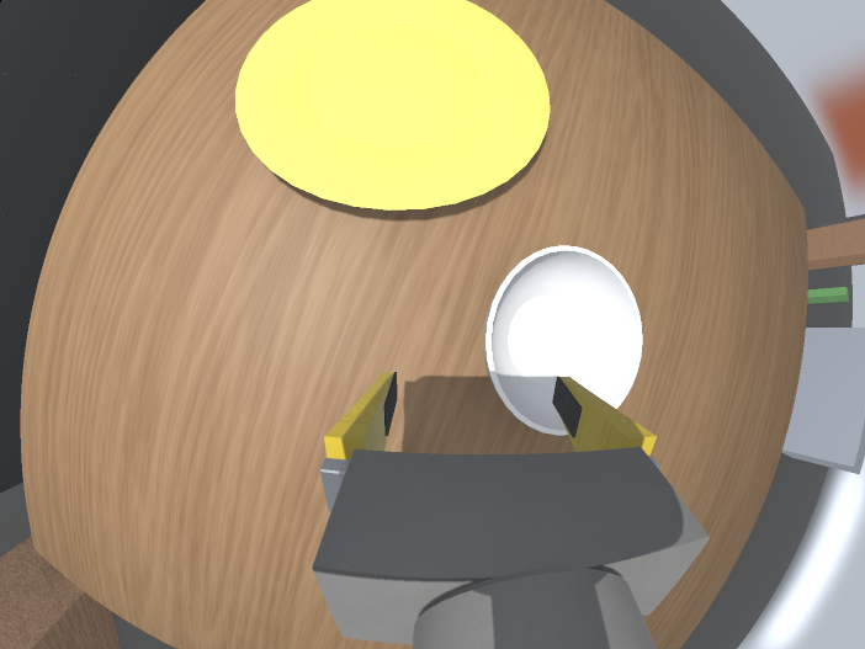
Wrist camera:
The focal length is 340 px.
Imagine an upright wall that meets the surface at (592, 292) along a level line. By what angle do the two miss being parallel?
approx. 42 degrees

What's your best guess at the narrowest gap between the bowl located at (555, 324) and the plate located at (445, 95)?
approx. 48mm

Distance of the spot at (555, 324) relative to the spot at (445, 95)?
approx. 177mm

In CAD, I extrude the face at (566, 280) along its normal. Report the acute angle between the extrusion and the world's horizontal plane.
approx. 46 degrees

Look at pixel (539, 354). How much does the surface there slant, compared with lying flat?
approx. 0 degrees

